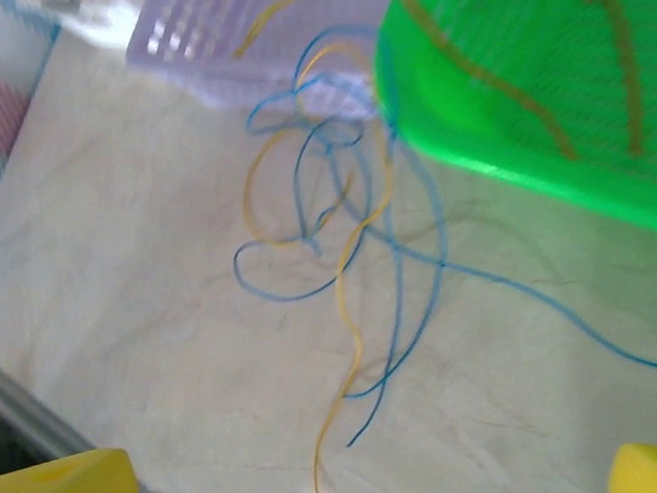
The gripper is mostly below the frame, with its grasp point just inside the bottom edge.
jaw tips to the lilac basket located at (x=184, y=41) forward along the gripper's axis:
38.6 centimeters
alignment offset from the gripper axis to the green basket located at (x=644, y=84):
15.2 centimeters to the right; 6.1 centimeters up
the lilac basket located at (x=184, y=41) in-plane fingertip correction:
15.6 centimeters to the left; 8.7 centimeters up
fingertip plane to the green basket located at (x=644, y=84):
21.6 centimeters
